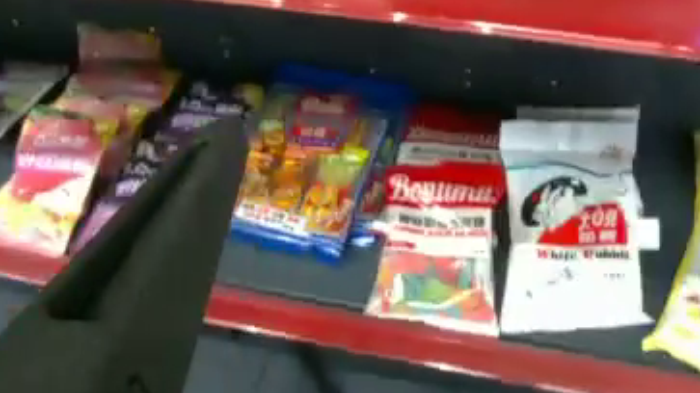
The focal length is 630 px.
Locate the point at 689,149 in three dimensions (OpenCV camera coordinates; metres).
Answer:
(0.379, -0.052, 0.664)

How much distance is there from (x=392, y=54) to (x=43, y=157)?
404 millimetres

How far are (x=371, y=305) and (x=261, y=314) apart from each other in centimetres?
11.2

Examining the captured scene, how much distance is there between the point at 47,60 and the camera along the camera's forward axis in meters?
0.924

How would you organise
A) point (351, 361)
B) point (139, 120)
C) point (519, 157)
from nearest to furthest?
point (519, 157)
point (139, 120)
point (351, 361)

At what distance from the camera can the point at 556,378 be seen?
572 mm

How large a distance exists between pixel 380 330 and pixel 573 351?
17.9cm

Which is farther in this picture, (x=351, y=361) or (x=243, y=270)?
(x=351, y=361)

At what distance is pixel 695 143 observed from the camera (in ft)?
2.168

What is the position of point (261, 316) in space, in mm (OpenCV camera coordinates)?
(-85, 118, 648)

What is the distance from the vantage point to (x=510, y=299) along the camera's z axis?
58.3 cm

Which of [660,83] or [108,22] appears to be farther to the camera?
[108,22]

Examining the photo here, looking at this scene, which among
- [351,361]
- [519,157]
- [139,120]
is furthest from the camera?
[351,361]

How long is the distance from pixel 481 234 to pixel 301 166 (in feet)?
0.679

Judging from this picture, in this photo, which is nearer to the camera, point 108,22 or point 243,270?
point 243,270

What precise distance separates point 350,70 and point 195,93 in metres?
0.193

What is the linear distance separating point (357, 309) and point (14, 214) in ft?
1.291

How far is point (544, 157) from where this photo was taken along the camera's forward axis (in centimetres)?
62.8

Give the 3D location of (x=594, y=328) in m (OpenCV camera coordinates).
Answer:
(0.224, 0.122, 0.563)

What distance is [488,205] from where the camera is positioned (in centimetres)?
60.5

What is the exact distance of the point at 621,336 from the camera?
555 mm

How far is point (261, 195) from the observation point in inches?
26.45

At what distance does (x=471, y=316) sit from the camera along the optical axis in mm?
585
